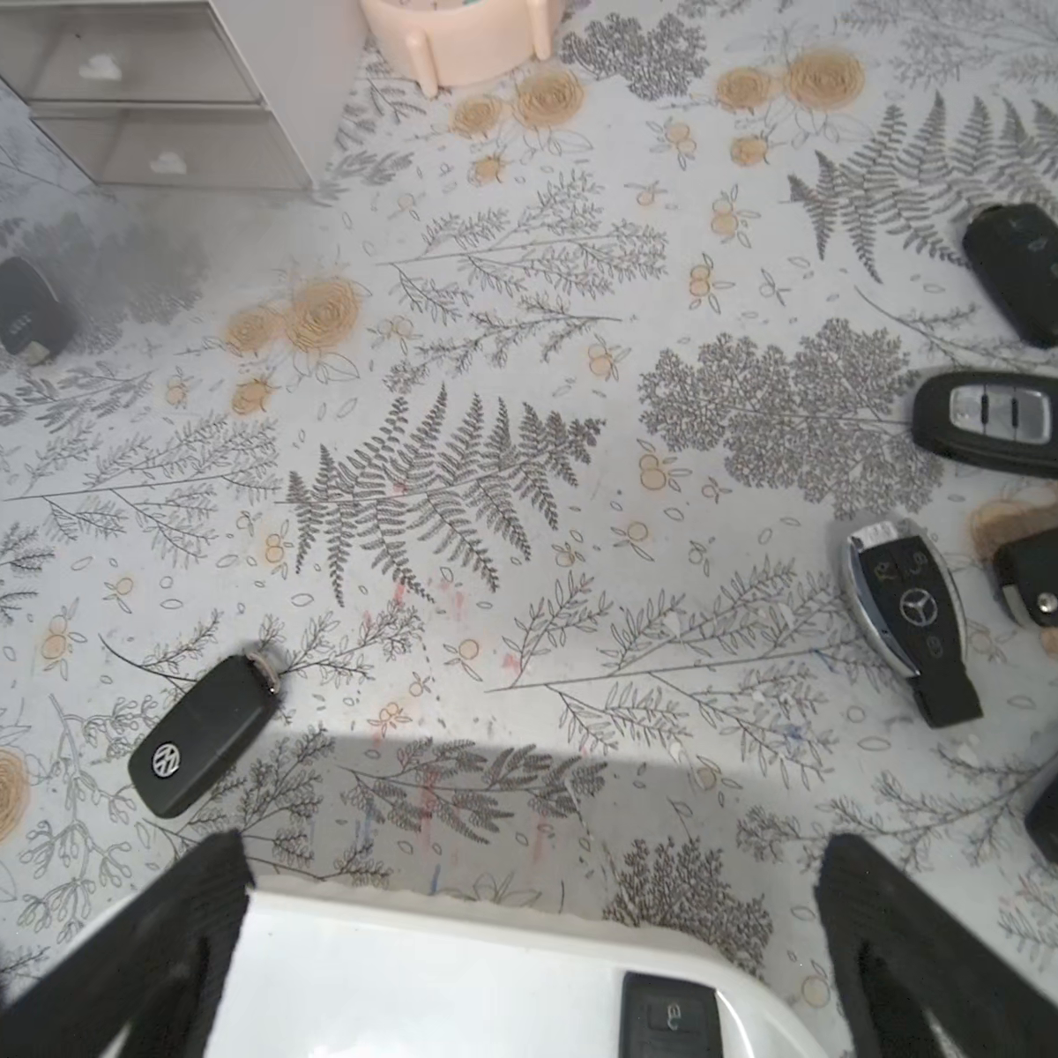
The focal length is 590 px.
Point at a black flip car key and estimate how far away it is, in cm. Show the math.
Position in the image: (178, 762)
Opposite edges: (175, 706), (234, 760)
Apparent size = √((234 − 175)² + (760 − 706)²) = 80 px
Actual size ≈ 3.4 cm
Distance = focal length × actual size ÷ apparent size = 590 × 3.4 ÷ 80 = 25.1 cm
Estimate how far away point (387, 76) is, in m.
0.36
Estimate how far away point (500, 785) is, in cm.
24.2
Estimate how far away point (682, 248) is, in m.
0.30
